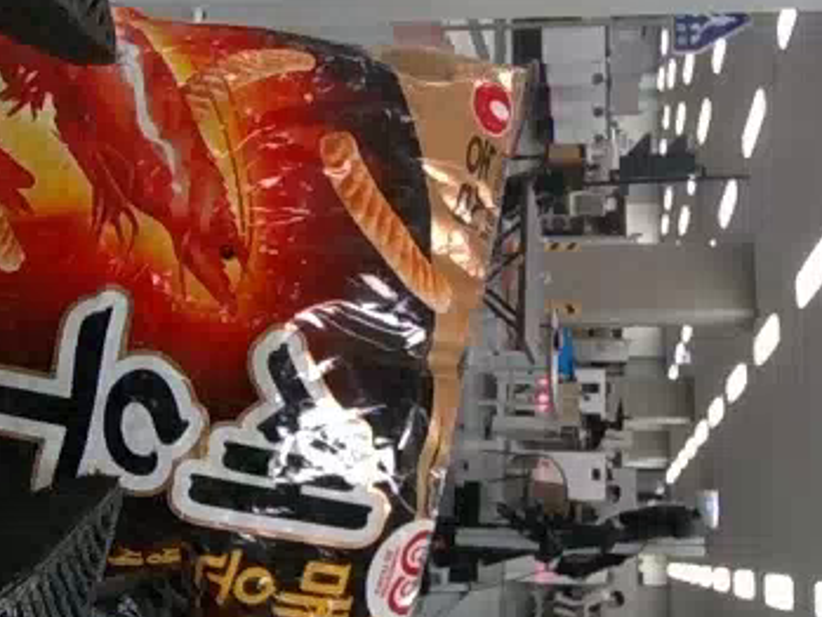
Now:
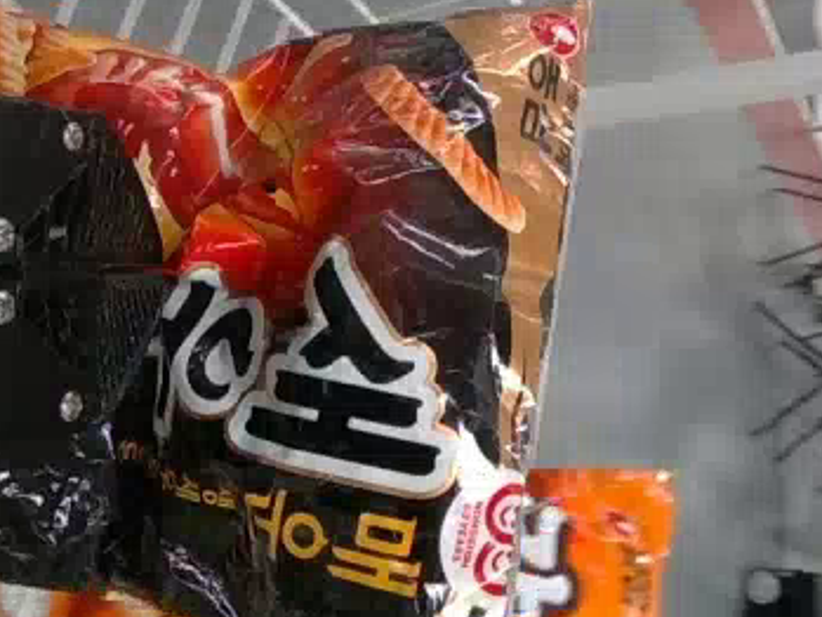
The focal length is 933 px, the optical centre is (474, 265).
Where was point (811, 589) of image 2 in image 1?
hidden
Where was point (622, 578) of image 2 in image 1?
out of view
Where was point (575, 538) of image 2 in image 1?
out of view
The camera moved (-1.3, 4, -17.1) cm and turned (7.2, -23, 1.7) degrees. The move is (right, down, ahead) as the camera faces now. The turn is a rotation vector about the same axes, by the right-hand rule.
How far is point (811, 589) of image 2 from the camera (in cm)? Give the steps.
Same point in image 1: hidden, so can't triangulate
Depth by eye ~ 376.7 cm
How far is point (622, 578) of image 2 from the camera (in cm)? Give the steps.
Same point in image 1: out of view, so can't triangulate
Depth by eye ~ 35.3 cm
